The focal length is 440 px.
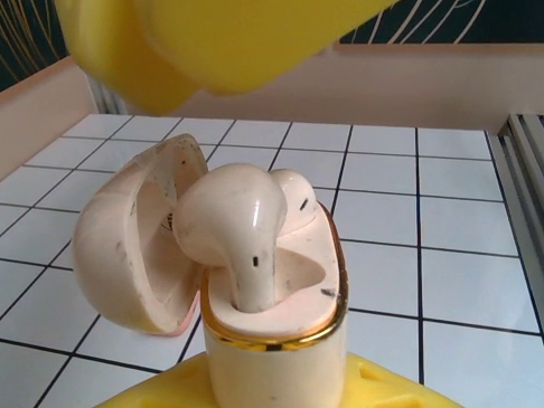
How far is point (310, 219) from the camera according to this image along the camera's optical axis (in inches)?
3.07

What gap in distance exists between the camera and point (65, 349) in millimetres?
396

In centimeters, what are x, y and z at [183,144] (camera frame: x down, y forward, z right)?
(-1.2, 9.1, -1.8)

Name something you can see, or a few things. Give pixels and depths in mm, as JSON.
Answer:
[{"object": "cream earbud", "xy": [233, 223], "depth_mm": 60}, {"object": "cream charging case", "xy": [272, 385], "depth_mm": 59}]

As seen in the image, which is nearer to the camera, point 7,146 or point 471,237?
point 471,237

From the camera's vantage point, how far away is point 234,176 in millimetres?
64

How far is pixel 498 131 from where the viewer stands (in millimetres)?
741

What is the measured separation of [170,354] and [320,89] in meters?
0.540

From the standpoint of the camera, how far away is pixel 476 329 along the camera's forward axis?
0.385 metres

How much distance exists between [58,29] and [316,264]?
84.7 cm

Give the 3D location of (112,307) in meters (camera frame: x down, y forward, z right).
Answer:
(0.016, 0.068, -0.025)

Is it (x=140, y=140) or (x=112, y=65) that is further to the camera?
(x=140, y=140)

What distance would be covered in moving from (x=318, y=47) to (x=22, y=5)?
0.799 m

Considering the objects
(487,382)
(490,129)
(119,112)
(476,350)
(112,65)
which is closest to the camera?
(112,65)

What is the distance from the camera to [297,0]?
4.5 centimetres

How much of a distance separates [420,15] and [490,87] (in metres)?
0.162

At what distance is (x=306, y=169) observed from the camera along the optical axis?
2.048 feet

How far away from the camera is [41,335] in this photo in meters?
0.410
